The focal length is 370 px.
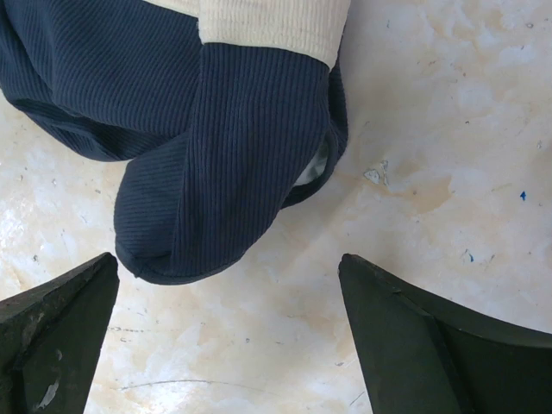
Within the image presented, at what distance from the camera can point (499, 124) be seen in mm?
168

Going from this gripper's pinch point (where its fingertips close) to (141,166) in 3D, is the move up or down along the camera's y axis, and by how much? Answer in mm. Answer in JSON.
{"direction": "up", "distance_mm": 39}

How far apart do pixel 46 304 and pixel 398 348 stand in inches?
3.58

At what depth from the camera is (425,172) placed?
6.94 inches

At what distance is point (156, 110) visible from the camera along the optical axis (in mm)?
141

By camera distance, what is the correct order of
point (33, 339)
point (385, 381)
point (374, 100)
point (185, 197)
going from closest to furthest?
point (33, 339) < point (385, 381) < point (185, 197) < point (374, 100)

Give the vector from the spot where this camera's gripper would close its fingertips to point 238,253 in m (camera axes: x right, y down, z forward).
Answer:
(0.003, -0.003, 0.004)

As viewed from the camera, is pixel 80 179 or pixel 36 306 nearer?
pixel 36 306

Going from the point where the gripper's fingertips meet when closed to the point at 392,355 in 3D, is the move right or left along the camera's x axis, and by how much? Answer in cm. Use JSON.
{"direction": "right", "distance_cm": 5.0}

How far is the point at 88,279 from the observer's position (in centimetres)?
11.2

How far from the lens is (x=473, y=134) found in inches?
6.71

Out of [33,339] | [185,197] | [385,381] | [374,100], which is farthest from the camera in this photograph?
[374,100]

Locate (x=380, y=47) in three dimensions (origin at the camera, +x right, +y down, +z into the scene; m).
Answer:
(0.045, -0.070, 0.168)

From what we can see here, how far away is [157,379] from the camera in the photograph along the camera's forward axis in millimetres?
221

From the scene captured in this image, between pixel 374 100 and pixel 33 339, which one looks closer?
pixel 33 339

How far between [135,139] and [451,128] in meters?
0.146

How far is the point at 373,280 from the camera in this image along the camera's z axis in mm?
118

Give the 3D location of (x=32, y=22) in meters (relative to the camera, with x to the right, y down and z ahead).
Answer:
(-0.106, -0.080, 0.152)

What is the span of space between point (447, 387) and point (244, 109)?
0.326ft

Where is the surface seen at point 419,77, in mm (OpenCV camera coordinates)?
(62, -57, 169)

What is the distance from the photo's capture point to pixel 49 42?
0.149m

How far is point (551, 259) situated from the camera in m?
0.177

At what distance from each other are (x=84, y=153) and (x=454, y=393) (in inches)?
7.32

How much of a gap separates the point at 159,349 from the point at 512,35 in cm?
23.3

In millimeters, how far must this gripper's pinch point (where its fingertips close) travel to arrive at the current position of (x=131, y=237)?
44

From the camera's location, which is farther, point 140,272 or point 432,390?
point 140,272

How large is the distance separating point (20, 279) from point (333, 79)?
22.0 cm
